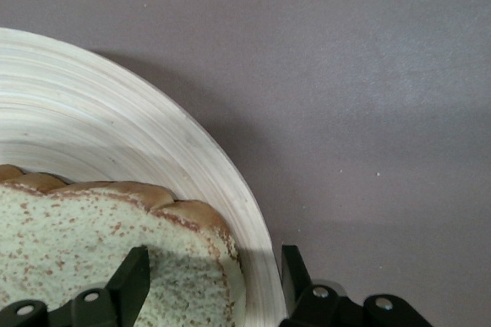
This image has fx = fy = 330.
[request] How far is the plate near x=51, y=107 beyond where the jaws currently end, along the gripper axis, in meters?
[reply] Approx. 0.008 m.
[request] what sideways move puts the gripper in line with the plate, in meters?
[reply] 0.081 m to the left or so.
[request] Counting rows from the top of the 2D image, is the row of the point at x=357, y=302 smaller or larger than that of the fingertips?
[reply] The row number is larger for the point at x=357, y=302.
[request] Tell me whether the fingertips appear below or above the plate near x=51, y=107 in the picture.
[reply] In the picture, the fingertips are below the plate near x=51, y=107.
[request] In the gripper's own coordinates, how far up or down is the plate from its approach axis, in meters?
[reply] Approximately 0.076 m up.
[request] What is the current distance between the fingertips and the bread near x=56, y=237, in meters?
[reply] It measures 0.078 m.
